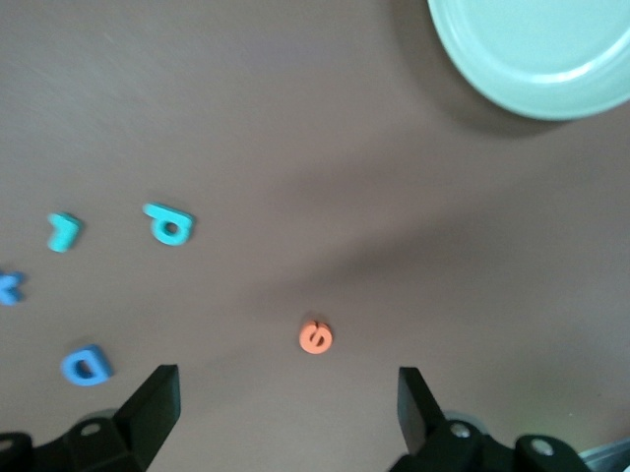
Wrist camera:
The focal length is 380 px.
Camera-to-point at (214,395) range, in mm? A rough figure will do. 321
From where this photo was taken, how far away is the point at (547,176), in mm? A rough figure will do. 286
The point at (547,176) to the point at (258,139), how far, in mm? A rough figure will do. 218
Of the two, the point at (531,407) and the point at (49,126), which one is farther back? point at (531,407)
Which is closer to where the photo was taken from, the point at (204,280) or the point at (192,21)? point at (192,21)
